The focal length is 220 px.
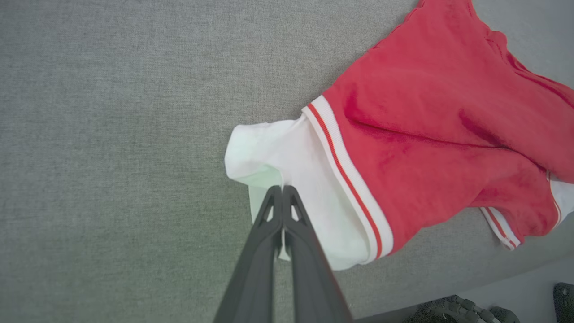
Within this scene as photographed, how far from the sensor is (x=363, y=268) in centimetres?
16.5

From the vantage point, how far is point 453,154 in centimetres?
16.8

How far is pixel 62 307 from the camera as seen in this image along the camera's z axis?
0.379ft

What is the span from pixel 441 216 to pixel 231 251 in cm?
14.2

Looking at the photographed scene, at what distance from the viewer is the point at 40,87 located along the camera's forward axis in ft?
0.421

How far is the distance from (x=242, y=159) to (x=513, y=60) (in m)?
0.290

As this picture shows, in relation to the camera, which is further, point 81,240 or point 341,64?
point 341,64

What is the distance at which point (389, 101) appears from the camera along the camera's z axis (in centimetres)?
15.7

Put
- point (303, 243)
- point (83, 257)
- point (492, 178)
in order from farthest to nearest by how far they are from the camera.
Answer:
point (492, 178) → point (83, 257) → point (303, 243)

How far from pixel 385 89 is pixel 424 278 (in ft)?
0.531

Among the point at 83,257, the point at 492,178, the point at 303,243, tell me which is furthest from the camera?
the point at 492,178

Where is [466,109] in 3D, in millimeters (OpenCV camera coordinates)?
(142, -35, 169)

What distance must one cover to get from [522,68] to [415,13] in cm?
13.5

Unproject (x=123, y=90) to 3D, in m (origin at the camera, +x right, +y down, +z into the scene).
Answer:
(-0.104, -0.041, 0.138)

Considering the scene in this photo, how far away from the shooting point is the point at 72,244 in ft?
0.394

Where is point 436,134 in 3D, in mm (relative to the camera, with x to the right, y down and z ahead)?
(117, -16, 169)

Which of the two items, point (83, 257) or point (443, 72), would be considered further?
point (443, 72)

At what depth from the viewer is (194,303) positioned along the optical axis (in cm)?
13.2

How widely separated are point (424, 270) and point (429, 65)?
0.173 m

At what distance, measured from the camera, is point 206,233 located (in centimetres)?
13.7

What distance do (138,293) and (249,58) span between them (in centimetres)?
16.6

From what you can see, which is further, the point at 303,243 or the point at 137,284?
the point at 137,284

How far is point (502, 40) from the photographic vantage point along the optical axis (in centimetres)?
21.5
